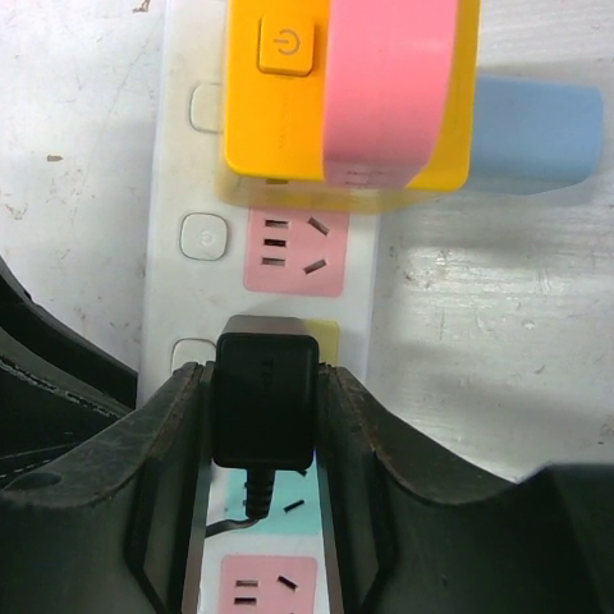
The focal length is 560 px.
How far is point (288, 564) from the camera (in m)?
0.193
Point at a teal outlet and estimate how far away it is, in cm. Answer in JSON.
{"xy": [292, 518], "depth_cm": 19.2}
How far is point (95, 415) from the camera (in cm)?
16.5
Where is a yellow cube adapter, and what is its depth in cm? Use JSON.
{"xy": [276, 31], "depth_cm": 11.6}
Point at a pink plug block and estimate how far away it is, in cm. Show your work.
Pixel: (296, 252)
Edges: (247, 247), (344, 255)
Size in the image = √((344 - 247)² + (255 - 247)²) = 97 px
Actual size ≈ 3.2 cm
Depth = focal length × actual size / size in the image = 560 × 3.2 / 97 = 18.5 cm
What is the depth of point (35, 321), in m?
0.197
